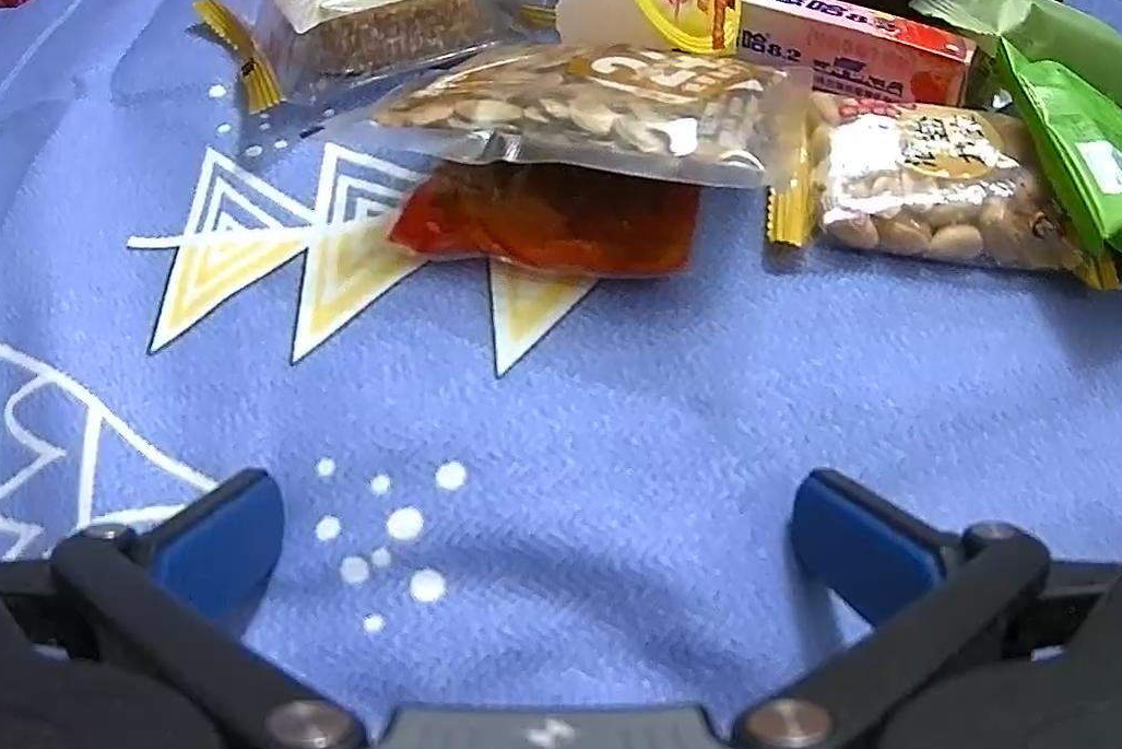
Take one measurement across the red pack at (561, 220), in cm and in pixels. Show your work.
Real size ≈ 7.1 cm
Edge pixels: (406, 200), (694, 238)
Apparent size = √((694 − 406)² + (238 − 200)²) = 290 px
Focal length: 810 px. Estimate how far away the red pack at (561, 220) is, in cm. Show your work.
Distance = focal length × real size / apparent size = 810 × 7.1 / 290 = 19.8 cm
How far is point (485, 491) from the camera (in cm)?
14.7
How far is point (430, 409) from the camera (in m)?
0.161
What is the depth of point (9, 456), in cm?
14.6
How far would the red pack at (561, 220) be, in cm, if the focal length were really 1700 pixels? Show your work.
Distance = focal length × real size / apparent size = 1700 × 7.1 / 290 = 41.6 cm
